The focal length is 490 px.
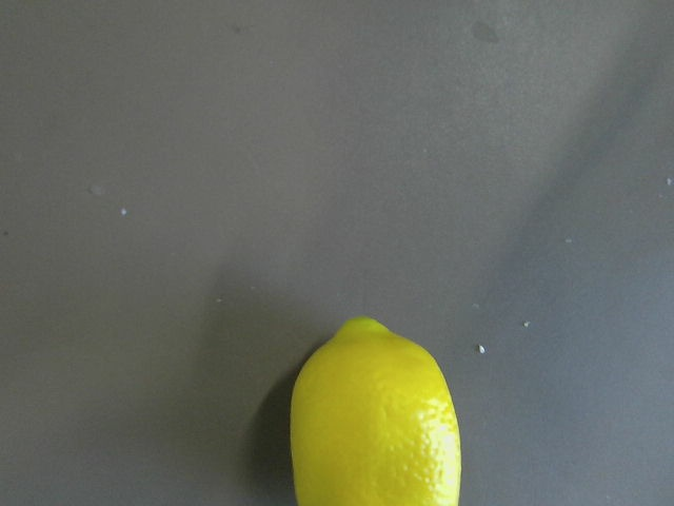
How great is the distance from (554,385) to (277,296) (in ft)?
0.435

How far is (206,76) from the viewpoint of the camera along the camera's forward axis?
0.216 meters

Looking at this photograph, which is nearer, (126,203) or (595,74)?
(126,203)

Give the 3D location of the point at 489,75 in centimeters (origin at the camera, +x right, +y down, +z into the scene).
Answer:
(7.0, -8.2, 22.7)

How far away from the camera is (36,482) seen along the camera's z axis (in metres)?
0.203

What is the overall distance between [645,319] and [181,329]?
212 mm

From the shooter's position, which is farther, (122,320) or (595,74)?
(595,74)

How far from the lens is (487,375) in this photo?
22.0 centimetres

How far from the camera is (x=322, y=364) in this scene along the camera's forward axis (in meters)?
0.171

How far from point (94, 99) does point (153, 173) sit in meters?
0.041

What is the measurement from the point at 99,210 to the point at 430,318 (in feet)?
0.500

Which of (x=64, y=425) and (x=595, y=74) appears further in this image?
(x=595, y=74)

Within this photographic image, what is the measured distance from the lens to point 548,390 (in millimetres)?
223

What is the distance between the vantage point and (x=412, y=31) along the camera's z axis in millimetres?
225

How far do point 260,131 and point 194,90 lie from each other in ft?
0.112

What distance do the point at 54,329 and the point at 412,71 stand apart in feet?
0.637

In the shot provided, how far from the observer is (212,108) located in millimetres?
216

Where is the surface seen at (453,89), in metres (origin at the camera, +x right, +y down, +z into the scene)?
(0.053, -0.075, 0.226)

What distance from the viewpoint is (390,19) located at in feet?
0.737

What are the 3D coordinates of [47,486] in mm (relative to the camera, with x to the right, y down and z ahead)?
(-122, 99, 203)

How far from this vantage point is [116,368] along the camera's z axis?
8.17 inches
